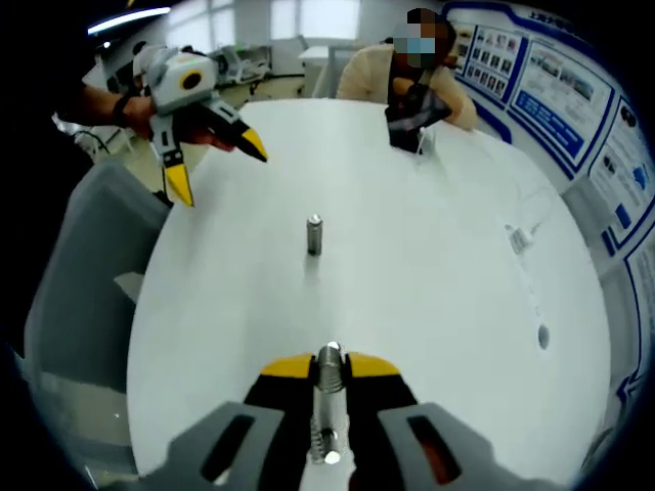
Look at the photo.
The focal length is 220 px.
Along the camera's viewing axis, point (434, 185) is 33.3 cm out.
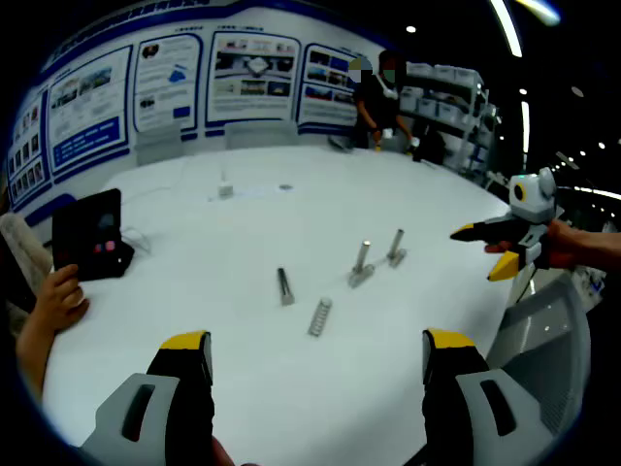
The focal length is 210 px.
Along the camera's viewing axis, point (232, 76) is 142.0 cm out.
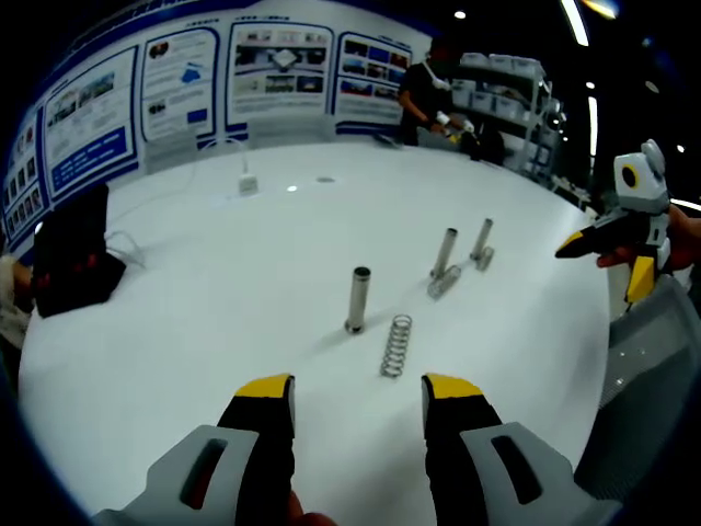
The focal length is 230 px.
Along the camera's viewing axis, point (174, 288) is 19.1 cm out.
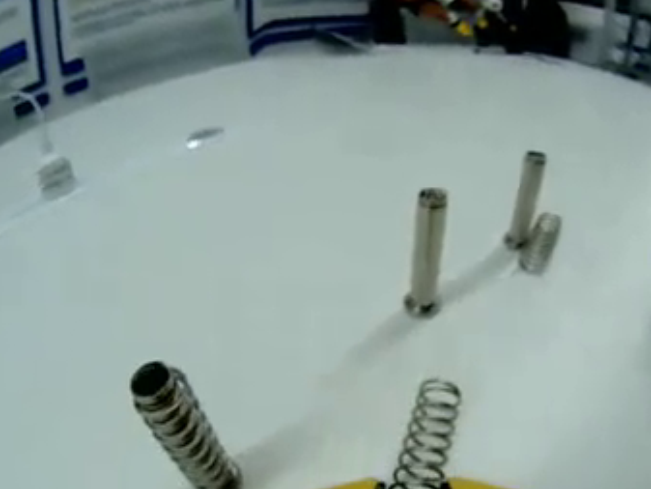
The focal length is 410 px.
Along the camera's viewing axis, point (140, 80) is 86.8 cm out.
